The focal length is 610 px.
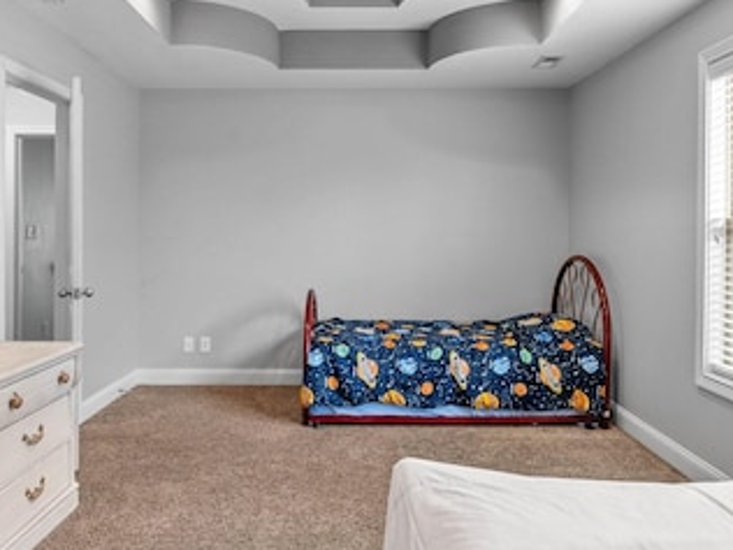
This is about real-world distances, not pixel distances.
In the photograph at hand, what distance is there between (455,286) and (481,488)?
11.6ft

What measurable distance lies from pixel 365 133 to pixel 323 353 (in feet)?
6.12

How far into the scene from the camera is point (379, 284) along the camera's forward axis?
487 cm

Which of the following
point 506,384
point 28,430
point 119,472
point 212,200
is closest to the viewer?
point 28,430

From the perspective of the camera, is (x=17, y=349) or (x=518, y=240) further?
(x=518, y=240)

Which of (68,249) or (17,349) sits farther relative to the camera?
(68,249)

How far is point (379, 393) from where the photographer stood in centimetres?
389

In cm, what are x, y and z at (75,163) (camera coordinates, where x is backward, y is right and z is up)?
(-362, -177, 69)

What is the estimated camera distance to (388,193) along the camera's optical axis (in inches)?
190

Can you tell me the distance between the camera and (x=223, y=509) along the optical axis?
2761 mm

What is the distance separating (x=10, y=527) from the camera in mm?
2263

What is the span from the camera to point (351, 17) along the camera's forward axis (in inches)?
150

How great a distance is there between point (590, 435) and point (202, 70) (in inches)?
136

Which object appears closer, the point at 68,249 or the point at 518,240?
the point at 68,249

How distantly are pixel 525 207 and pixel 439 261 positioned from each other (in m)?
0.79

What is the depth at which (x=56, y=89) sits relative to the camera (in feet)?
10.9

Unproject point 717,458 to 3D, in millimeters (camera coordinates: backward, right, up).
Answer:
(-2941, 1607, -827)

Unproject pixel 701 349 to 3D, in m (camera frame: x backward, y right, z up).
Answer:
(-3.05, 1.61, -0.34)

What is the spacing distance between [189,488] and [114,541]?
1.72 feet

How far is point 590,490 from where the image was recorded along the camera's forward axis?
1.41 metres

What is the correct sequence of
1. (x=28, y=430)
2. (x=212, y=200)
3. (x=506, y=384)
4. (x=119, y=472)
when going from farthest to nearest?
(x=212, y=200) > (x=506, y=384) > (x=119, y=472) > (x=28, y=430)

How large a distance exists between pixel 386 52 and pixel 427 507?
3.51 metres

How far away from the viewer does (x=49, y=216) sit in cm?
555
